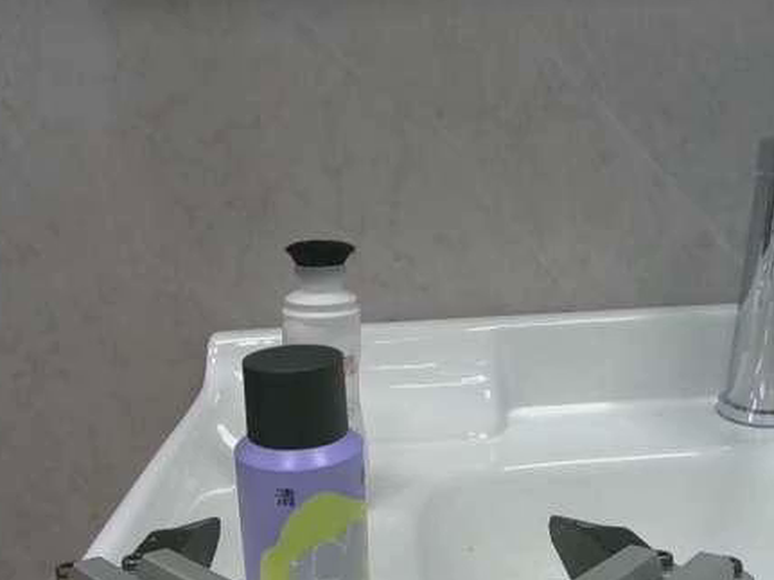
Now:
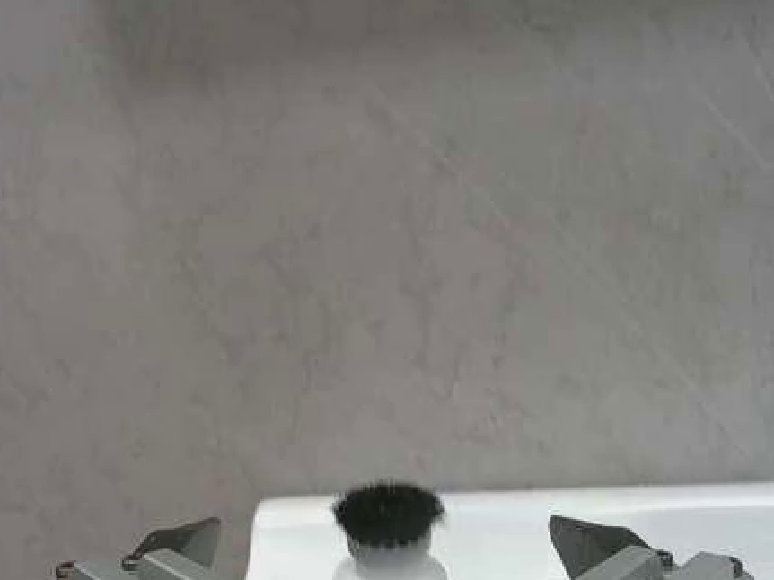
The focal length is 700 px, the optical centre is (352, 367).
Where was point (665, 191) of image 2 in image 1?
[508, 97]
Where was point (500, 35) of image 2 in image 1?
out of view
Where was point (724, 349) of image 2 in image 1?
[551, 214]
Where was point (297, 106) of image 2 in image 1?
[244, 23]
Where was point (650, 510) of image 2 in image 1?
[502, 331]
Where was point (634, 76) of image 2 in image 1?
[486, 12]
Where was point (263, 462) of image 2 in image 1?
[214, 304]
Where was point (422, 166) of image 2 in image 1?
[337, 72]
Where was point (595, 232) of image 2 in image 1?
[460, 126]
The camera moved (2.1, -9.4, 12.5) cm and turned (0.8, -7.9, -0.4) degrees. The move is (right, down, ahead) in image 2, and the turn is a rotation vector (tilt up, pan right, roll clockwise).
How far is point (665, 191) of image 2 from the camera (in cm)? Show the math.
Same point in image 1: (508, 97)
Lens distortion: small
Corrected for the turn = (508, 97) rotated by (-0.8, 7.9, 0.4) degrees = (614, 99)
Shift in y = 99 - 191 = -92 px
Pixels from centre = 99 - 367 = -268 px
Depth = (focal length * move down - pixels from centre * move ahead) / shift = (700 * (-9.4) - (-268) * 12.5) / (-92) = (-6580 - (-3350)) / (-92) = -3230 / (-92) = 35.1 cm
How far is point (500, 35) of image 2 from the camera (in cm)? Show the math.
Same point in image 1: out of view, so can't triangulate
Depth by eye ≈ 33.2 cm
